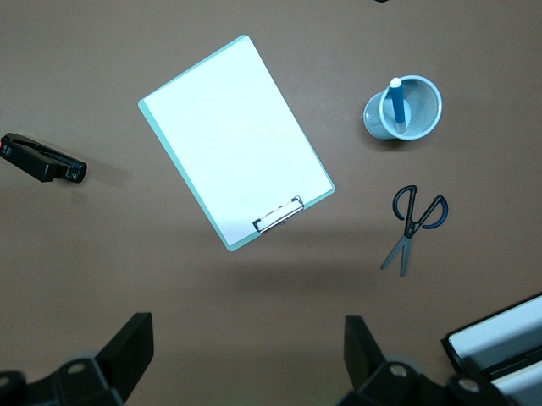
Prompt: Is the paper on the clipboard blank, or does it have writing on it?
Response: Blank, with no writing

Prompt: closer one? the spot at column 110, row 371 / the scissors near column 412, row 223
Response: spot at column 110, row 371

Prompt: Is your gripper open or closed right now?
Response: Open, with the fingers apart

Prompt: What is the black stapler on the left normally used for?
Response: It is used to fasten sheets of paper together with staples.

